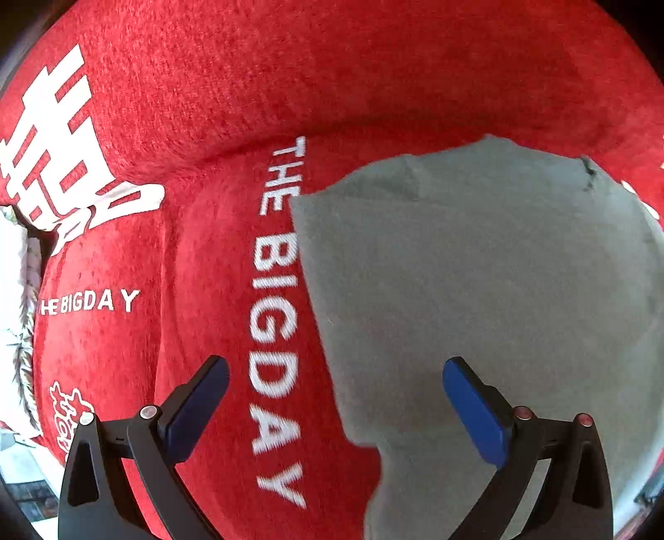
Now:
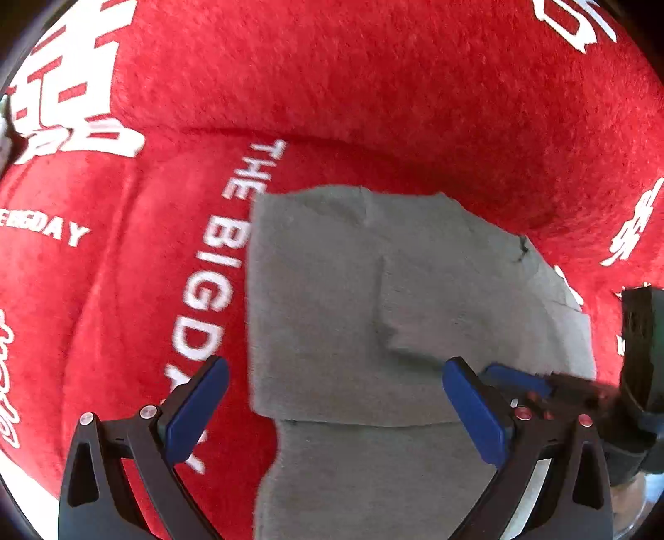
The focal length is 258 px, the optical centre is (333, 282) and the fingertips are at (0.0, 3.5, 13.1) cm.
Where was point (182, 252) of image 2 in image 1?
[234, 286]
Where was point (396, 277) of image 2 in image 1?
[467, 244]
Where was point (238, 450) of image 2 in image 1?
[340, 482]
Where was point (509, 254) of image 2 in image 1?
[578, 181]
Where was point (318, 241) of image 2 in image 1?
[375, 229]
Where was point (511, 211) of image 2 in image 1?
[563, 133]
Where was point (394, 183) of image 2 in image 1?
[437, 140]
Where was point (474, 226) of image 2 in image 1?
[534, 160]
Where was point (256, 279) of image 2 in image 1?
[316, 293]
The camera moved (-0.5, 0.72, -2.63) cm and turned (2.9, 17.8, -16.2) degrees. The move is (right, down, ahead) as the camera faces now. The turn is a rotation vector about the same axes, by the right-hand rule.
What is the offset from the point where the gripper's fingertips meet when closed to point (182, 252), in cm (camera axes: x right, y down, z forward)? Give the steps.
In image 1: (234, 286)
Lens distortion: too large to triangulate
Depth by eye: about 17.7 cm
Right of the camera: about -11.9 cm
Down from the camera: about -2.4 cm
Offset = (right, down, depth) - fingertips = (-11.9, -2.4, 17.7) - (0.0, 3.5, 13.1) = (-11.9, -5.9, 4.6) cm
Would closing now pinch that exact spot? no
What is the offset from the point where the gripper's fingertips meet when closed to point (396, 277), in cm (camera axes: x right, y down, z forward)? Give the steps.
In image 1: (467, 244)
Lens distortion: too large to triangulate
Depth by eye: about 19.4 cm
Right of the camera = (x - centre x) * depth / focal length = (396 - 333) * 19.4 / 258 = 4.7 cm
Down from the camera = (y - centre y) * depth / focal length = (277 - 282) * 19.4 / 258 = -0.4 cm
Offset = (right, down, depth) - fingertips = (4.7, -0.4, 19.4) - (0.0, 3.5, 13.1) = (4.7, -3.9, 6.3) cm
Would closing now pinch that exact spot? no
